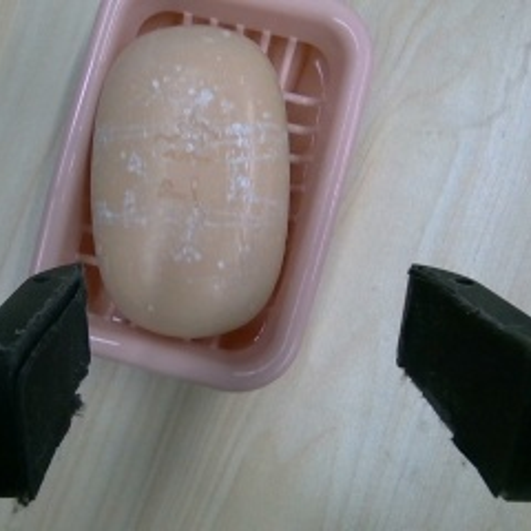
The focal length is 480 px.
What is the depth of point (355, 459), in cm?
17.1
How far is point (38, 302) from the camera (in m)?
0.081
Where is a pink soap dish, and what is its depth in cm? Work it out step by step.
Pixel: (308, 34)
Edge pixels: (65, 139), (334, 209)
Span in the image = sqrt((334 - 65)**2 + (209 - 139)**2) = 278 px
True span ~ 8.3 cm
Depth = focal length * true span / span in the image = 480 * 8.3 / 278 = 14.3 cm
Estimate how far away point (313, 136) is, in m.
0.151
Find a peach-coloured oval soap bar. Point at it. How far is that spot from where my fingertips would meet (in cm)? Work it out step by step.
Where the fingertips would meet: at (244, 297), depth ~ 11.4 cm
Peach-coloured oval soap bar: at (189, 202), depth ~ 13.0 cm
Forward = object depth - fingertip depth = 13.0 - 11.4 = 1.6 cm
Right of the fingertips ~ -1.4 cm
Down from the fingertips ~ -2.5 cm
Distance = sqrt(forward**2 + right**2 + down**2) = sqrt(1.6**2 + (-1.4)**2 + (-2.5)**2) = 3.3 cm
